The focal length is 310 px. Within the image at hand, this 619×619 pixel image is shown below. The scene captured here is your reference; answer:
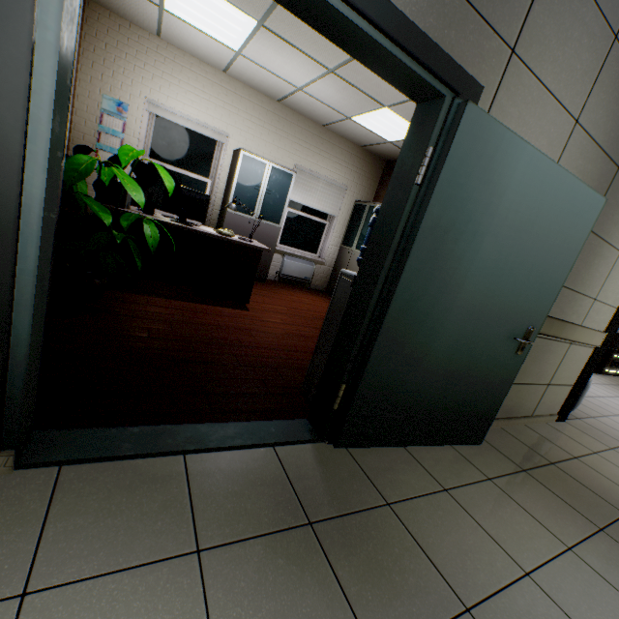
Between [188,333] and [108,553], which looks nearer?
[108,553]

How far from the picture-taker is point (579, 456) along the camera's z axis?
3.01 m

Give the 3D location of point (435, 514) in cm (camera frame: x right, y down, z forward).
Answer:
(70, 114, 172)

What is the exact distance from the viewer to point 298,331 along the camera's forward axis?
4039mm

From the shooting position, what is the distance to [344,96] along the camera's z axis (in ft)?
15.3

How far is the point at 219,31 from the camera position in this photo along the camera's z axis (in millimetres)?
3990

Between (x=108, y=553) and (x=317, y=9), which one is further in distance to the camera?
(x=317, y=9)

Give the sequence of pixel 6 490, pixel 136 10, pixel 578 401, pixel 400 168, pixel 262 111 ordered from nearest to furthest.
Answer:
pixel 6 490
pixel 400 168
pixel 578 401
pixel 136 10
pixel 262 111

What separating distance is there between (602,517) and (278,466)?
234 centimetres

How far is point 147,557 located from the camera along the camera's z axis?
43.3 inches

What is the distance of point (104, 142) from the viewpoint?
190 inches

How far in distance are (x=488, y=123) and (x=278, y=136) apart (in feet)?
17.1

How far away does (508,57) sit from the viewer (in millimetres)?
1611

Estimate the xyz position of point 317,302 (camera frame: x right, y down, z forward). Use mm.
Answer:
(163, -144, 6148)

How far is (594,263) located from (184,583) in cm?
375

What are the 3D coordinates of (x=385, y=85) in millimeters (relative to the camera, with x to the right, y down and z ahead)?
(982, -2897, 4004)

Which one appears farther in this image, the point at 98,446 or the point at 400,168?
the point at 400,168

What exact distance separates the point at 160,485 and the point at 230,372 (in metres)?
1.15

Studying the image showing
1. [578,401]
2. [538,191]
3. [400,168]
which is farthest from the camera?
[578,401]

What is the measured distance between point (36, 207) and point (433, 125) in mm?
1724

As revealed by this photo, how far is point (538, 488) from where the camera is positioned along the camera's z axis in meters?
2.27

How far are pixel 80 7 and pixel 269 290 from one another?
4.25 metres

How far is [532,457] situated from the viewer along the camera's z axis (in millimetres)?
2693
